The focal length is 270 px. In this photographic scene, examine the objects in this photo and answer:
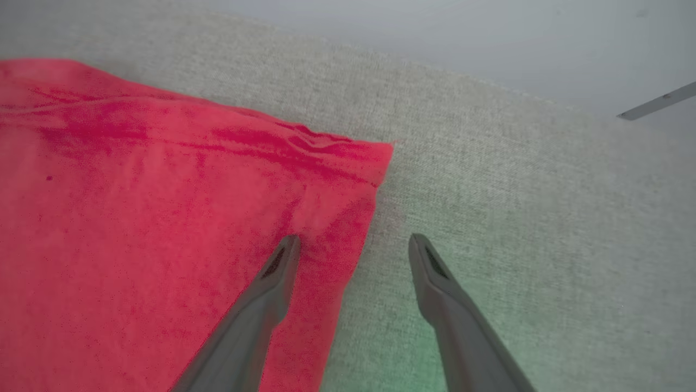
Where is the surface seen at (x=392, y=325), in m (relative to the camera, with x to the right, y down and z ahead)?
(0.024, 0.066, 0.136)

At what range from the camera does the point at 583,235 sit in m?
0.149

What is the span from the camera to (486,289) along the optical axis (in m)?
0.141

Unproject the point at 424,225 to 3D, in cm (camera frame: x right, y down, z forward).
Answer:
(4.3, 1.7, 14.8)

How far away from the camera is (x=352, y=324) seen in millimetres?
134

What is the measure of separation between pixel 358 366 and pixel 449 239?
8.0 cm

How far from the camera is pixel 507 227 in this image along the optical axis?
0.492 feet

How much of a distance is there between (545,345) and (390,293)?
0.088 meters

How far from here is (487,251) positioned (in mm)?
146

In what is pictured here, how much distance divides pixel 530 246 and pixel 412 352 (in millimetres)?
87

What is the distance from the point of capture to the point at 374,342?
13.4 centimetres

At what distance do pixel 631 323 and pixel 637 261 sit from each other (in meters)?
0.036

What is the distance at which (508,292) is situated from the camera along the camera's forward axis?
0.142m

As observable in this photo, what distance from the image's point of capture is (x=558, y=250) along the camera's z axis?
14.8 cm
